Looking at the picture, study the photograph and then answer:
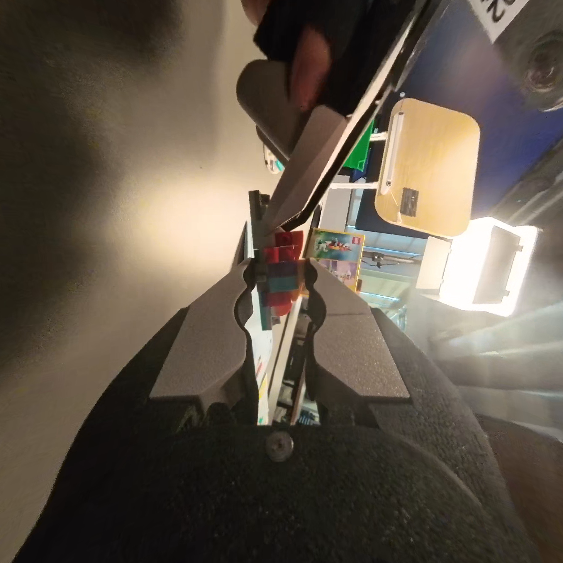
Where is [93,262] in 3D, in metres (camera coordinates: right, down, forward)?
(-0.078, -0.008, 0.098)

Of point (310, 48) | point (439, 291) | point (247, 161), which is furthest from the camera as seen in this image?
point (439, 291)

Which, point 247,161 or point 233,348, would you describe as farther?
point 247,161

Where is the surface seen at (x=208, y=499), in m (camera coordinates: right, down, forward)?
(-0.013, 0.040, 0.043)

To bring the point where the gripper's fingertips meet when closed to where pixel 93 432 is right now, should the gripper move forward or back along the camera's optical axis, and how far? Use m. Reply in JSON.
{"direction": "back", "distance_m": 0.097}

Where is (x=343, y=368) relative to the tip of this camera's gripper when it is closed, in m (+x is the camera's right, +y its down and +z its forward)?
(0.019, 0.039, -0.083)

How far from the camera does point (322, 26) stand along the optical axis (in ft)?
0.29

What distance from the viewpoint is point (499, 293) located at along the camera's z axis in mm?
533

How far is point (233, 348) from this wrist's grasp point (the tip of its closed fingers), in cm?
8.5

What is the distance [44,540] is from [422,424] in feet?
0.26

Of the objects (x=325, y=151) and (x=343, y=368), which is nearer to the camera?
(x=343, y=368)

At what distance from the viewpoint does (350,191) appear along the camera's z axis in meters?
3.98

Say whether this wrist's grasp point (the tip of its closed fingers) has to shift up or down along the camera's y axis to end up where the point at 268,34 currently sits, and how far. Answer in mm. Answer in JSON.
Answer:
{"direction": "up", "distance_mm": 97}

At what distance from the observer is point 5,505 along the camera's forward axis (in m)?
0.08

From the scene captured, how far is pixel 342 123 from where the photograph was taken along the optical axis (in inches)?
3.87

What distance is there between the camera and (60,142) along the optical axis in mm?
80

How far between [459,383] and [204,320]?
4.73 metres

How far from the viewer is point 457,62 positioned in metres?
1.13

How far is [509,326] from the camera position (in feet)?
8.47

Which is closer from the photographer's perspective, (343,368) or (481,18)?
(343,368)

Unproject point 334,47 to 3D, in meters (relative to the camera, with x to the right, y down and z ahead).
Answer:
(0.020, -0.090, 0.091)

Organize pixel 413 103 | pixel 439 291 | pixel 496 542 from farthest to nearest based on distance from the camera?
pixel 439 291
pixel 413 103
pixel 496 542

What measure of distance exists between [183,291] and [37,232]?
0.279ft

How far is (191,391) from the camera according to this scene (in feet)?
0.21

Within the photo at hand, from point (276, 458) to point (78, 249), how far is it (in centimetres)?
10.1

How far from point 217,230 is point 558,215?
417.7cm

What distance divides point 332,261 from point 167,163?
52.9cm
